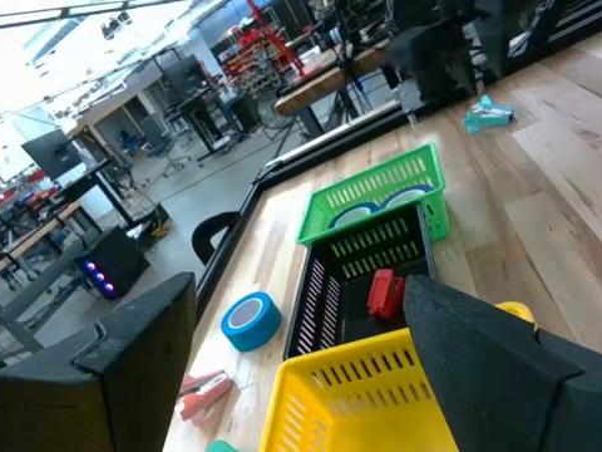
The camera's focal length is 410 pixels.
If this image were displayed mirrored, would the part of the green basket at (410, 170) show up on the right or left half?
left

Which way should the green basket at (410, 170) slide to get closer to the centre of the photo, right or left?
left

